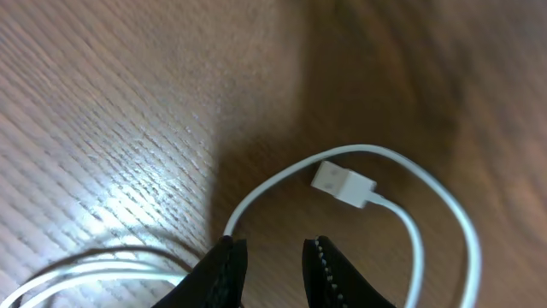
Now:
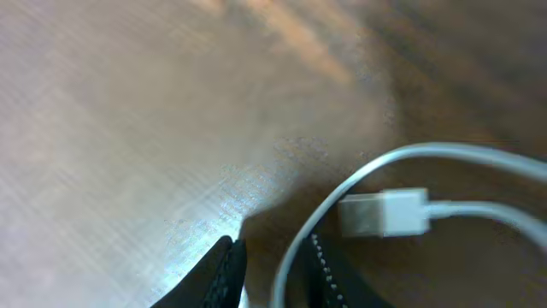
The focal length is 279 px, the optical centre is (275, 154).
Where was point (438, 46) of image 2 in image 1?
[473, 100]
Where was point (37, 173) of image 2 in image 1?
[86, 122]
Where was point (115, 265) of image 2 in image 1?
[179, 228]
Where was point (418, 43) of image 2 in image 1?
[463, 93]
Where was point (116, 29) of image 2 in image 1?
out of view
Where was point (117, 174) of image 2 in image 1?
[191, 142]
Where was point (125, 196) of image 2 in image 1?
[197, 165]
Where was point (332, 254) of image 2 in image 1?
on the gripper
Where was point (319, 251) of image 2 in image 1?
on the gripper
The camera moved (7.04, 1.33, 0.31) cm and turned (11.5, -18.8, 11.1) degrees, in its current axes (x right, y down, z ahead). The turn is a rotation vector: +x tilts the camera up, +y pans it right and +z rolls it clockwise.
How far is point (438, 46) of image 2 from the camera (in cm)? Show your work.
Same point in image 1: (473, 100)
Lens distortion: small
Without the rotation = (473, 100) rotated by (-11.5, 18.8, -11.1) degrees = (630, 88)
Parallax in x = 630 − 438 = 192 px
Pixels from centre = 630 − 275 = 355 px
Depth = (focal length × move right − pixels from centre × move ahead) / parallax = (279 × 7.04 − 355 × 0.31) / 192 = (1964.16 − 110.05) / 192 = 1854.11 / 192 = 9.7 cm
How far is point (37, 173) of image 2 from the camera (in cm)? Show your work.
Same point in image 1: (86, 122)
Lens distortion: small
Without the rotation = (86, 122) rotated by (-11.5, 18.8, -11.1) degrees = (200, 203)
Parallax in x = 200 − 37 = 163 px
Pixels from centre = 200 − 275 = -75 px
Depth = (focal length × move right − pixels from centre × move ahead) / parallax = (279 × 7.04 − (-75) × 0.31) / 163 = (1964.16 − (-23.25)) / 163 = 1987.41 / 163 = 12.2 cm
